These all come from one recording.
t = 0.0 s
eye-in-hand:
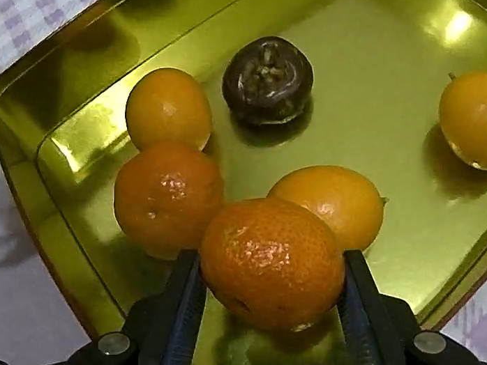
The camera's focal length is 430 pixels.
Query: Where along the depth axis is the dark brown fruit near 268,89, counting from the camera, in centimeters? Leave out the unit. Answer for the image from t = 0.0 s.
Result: 16.3
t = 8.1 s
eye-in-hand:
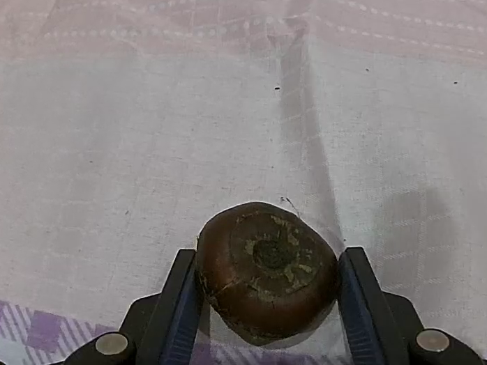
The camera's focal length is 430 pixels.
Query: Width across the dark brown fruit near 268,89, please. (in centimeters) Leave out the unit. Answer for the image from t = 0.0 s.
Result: 3.6
